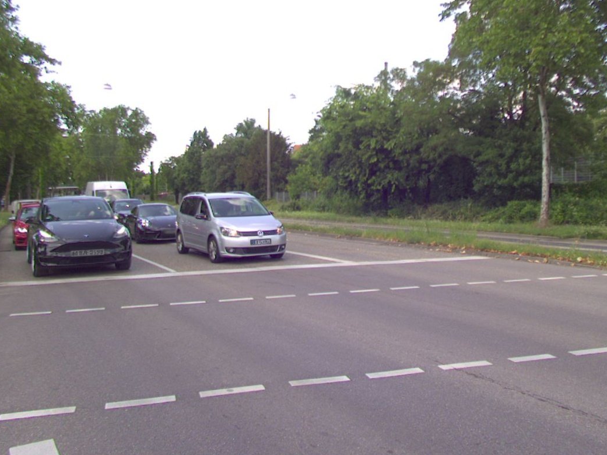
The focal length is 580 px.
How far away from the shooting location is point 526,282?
9.84 m

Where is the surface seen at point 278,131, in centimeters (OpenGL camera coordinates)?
(-309, 1155, -7187)

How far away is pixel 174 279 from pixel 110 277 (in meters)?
1.47

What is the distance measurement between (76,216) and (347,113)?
75.8 ft

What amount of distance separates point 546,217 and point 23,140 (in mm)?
42173

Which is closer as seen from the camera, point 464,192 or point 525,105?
point 525,105

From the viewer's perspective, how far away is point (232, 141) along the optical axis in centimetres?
7891

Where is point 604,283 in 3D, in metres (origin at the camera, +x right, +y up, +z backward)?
(4.94, -0.89, -9.52)

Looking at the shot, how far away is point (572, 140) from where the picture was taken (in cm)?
3555

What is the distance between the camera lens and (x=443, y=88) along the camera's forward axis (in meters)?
31.0

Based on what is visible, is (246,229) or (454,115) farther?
(454,115)

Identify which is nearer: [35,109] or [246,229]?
[246,229]

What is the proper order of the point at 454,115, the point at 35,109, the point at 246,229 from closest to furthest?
the point at 246,229 → the point at 454,115 → the point at 35,109

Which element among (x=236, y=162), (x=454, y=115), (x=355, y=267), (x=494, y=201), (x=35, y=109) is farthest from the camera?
(x=236, y=162)

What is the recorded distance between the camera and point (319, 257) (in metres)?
14.4

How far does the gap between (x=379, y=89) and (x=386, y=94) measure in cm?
168

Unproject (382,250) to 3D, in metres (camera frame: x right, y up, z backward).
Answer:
(2.17, -0.60, -16.01)

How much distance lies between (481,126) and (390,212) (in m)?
7.40

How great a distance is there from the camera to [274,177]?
220 feet

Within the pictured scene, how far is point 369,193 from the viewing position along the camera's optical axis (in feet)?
119

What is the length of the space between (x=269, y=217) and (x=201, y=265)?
196cm

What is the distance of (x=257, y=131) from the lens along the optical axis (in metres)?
72.7

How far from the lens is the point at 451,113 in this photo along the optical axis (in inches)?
1273
